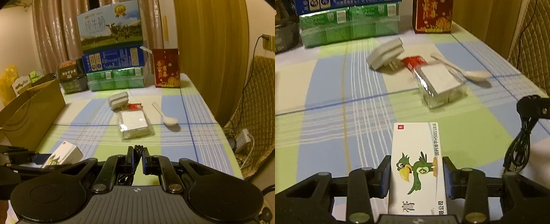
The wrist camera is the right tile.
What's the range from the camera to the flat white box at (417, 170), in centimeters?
13.6 cm

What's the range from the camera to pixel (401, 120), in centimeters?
29.0 cm

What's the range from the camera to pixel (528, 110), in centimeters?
17.3 cm

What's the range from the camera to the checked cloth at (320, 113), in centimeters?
29.4 cm

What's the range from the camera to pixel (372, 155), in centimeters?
24.1 cm

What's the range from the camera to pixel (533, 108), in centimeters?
16.6 cm

